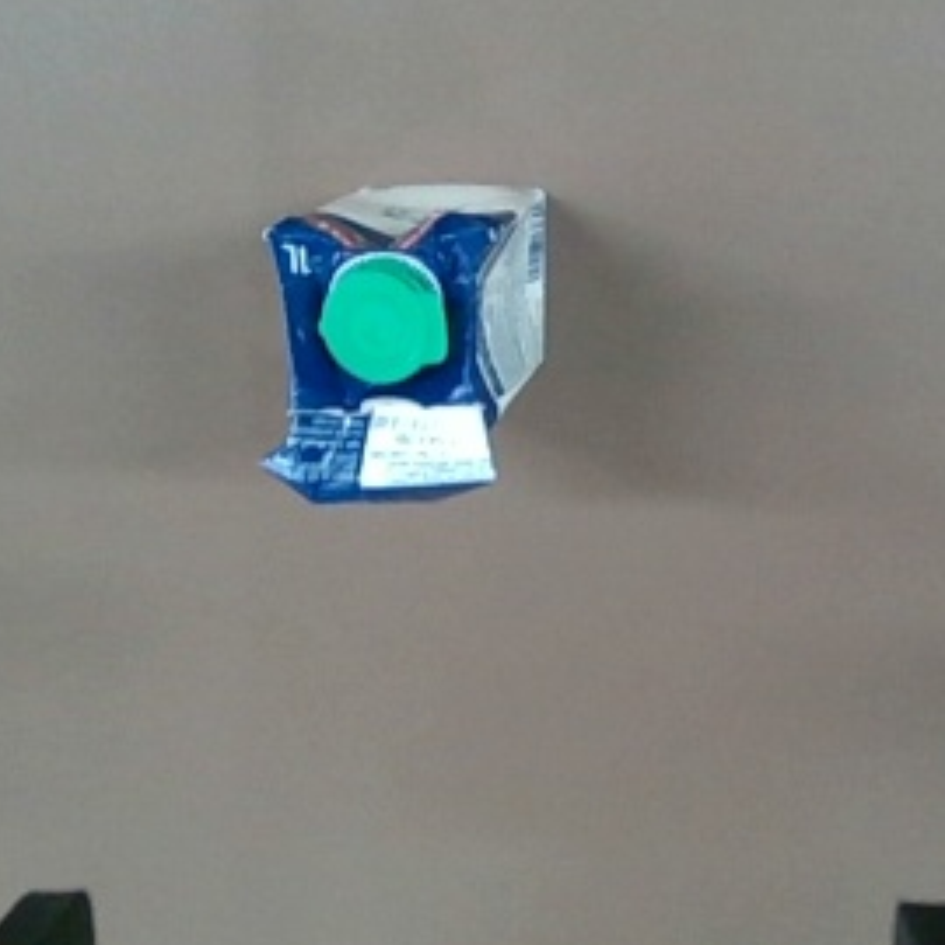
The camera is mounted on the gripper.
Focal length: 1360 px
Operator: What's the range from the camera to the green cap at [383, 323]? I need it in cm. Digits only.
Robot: 35.0
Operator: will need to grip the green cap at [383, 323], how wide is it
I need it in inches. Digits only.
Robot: 1.3
